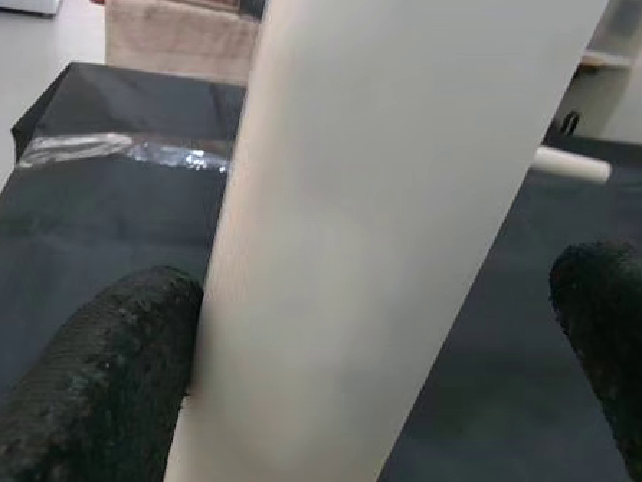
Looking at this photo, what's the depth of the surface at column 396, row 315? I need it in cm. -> 8.5
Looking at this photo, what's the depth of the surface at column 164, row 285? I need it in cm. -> 8.8
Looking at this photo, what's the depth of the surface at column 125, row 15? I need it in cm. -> 94.5
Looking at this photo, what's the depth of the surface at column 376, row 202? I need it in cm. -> 7.7
